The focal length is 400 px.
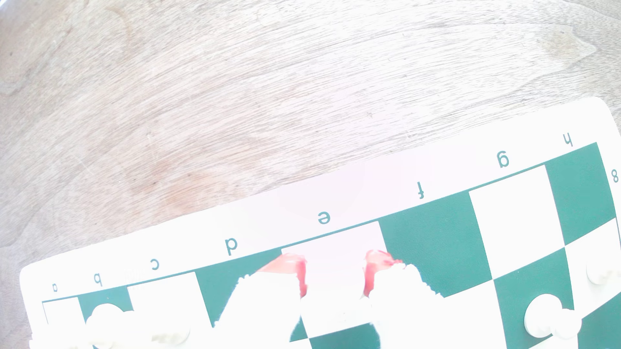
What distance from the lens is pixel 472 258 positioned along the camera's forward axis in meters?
0.14

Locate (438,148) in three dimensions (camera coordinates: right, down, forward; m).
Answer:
(0.043, -0.013, 0.150)

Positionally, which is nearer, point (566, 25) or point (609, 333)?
point (609, 333)

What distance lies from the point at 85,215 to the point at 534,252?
0.20 m

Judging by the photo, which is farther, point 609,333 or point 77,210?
point 77,210

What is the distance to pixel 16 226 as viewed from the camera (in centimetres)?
16.4

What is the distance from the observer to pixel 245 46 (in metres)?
0.17

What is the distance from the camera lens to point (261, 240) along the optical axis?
0.15 meters

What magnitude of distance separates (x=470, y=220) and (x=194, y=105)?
123 millimetres

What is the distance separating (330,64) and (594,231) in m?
0.14

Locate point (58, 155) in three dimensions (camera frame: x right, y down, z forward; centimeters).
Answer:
(-14.4, -1.4, 16.6)

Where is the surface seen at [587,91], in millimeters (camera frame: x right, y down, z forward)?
(127, -45, 148)

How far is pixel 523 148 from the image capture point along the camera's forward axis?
147 mm

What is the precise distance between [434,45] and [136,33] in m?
0.15

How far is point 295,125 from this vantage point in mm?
157

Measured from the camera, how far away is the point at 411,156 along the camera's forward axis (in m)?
0.15

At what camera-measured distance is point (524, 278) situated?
0.14 m

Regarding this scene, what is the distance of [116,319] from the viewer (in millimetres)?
144

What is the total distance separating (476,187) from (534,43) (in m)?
0.08

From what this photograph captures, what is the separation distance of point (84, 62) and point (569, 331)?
0.26 metres
